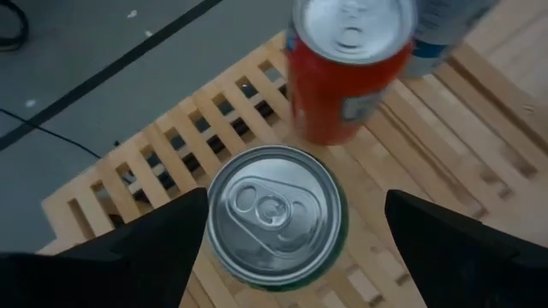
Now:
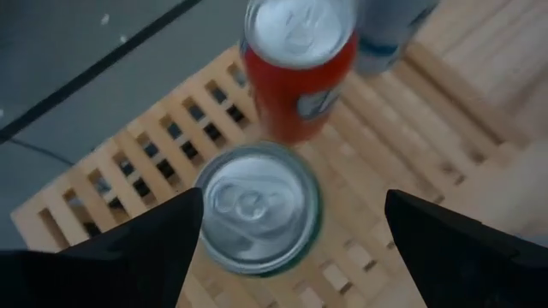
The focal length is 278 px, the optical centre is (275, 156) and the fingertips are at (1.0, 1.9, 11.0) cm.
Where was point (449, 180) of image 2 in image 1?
[492, 192]
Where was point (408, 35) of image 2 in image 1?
[458, 36]
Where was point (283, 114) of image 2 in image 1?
[322, 113]
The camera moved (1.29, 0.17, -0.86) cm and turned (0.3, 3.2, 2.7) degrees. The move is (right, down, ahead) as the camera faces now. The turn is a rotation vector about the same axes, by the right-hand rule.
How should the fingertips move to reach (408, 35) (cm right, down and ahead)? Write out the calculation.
Match in image 1: (458, 36)
Lens distortion: small
Corrected for the turn = (458, 36) rotated by (-0.3, -3.2, -2.7) degrees = (431, 34)
Disparity in x = 431 - 408 = 23 px
Pixels from centre = 431 - 275 = 156 px
Depth = (focal length · move right - pixels from centre · move ahead) / disparity = (278 · 1.29 - 156 · (-0.86)) / 23 = (358.62 - (-134.16)) / 23 = 492.78 / 23 = 21.4 cm
Right of the camera ≈ 10.4 cm
Down from the camera ≈ -9.4 cm
Offset = (right, down, depth) - fingertips = (10.4, -9.4, 21.4) - (1.0, 1.9, 11.0) = (9.4, -11.3, 10.4) cm
Is that point where the fingertips would close? no
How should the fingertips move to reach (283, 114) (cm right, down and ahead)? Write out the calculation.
Match in image 1: (322, 113)
Lens distortion: small
Corrected for the turn = (322, 113) rotated by (-0.3, -3.2, -2.7) degrees = (304, 113)
Disparity in x = 304 - 283 = 21 px
Pixels from centre = 304 - 275 = 29 px
Depth = (focal length · move right - pixels from centre · move ahead) / disparity = (278 · 1.29 - 29 · (-0.86)) / 21 = (358.62 - (-24.94)) / 21 = 383.56 / 21 = 18.3 cm
Right of the camera = (x - centre x) · depth / focal length = (283 - 275) · 18.3 / 278 = 0.5 cm
Down from the camera = (y - centre y) · depth / focal length = (114 - 156) · 18.3 / 278 = -2.8 cm
Offset = (right, down, depth) - fingertips = (0.5, -2.8, 18.3) - (1.0, 1.9, 11.0) = (-0.5, -4.7, 7.3) cm
Is that point where the fingertips would close? no
